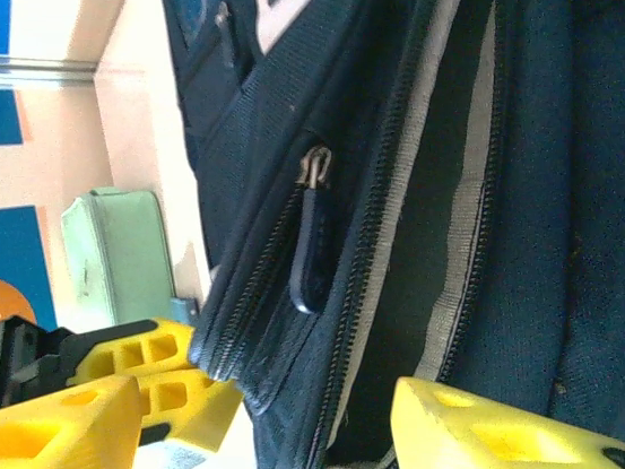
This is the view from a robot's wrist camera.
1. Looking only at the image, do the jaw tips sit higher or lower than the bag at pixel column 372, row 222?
The jaw tips are lower in the image.
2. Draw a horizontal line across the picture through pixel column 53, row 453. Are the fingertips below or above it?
In the picture, the fingertips are above pixel column 53, row 453.
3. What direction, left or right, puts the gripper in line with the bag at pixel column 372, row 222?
For the bag at pixel column 372, row 222, it's right.
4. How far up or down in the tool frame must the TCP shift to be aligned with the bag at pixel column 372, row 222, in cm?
It's 2.6 cm up.
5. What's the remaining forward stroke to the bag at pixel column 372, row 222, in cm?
The bag at pixel column 372, row 222: 3.3 cm.
